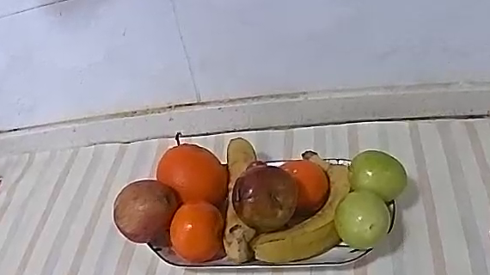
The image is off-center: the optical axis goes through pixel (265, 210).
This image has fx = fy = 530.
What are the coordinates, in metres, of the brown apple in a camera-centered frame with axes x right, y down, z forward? (-0.121, -0.008, 0.526)
